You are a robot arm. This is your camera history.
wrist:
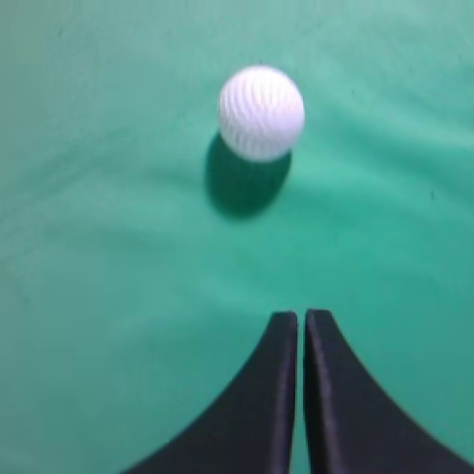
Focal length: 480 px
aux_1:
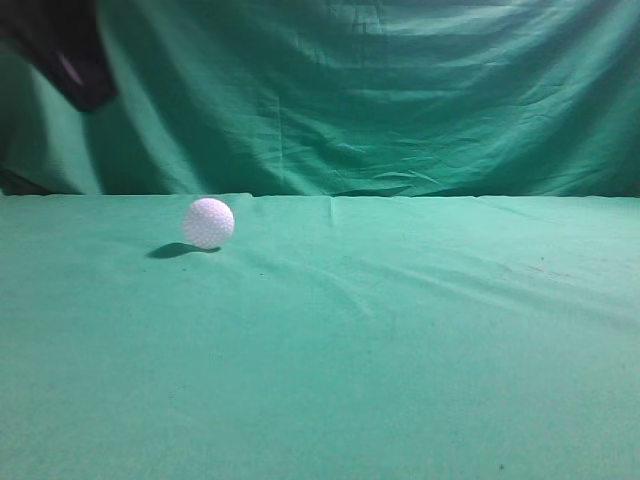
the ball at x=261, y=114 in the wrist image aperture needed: 1.5 inches
